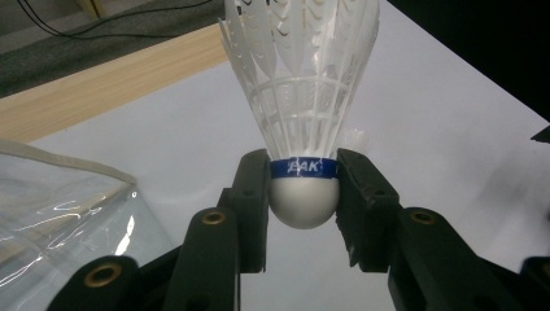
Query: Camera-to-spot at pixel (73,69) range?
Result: 116.2cm
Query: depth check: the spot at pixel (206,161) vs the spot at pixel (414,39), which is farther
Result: the spot at pixel (414,39)
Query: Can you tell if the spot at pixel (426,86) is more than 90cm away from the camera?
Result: no
